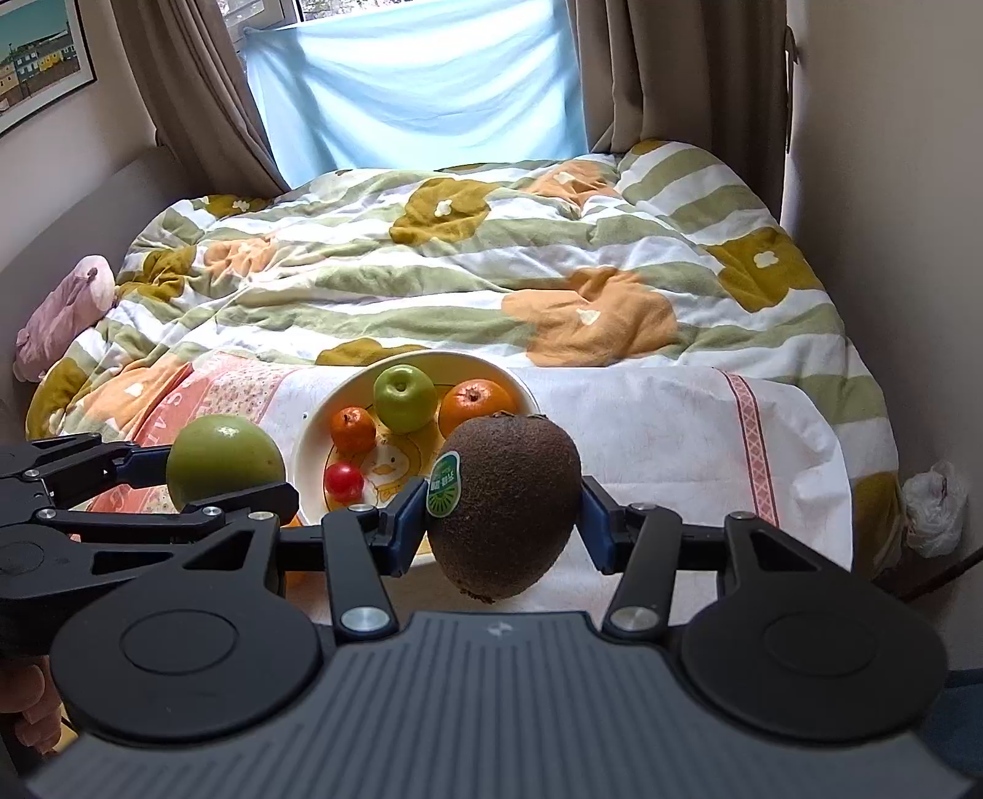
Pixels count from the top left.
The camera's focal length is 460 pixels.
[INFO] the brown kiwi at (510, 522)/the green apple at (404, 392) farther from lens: green apple
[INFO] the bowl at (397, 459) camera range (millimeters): 357
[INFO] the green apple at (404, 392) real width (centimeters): 5
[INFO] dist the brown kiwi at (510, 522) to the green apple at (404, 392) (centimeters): 24
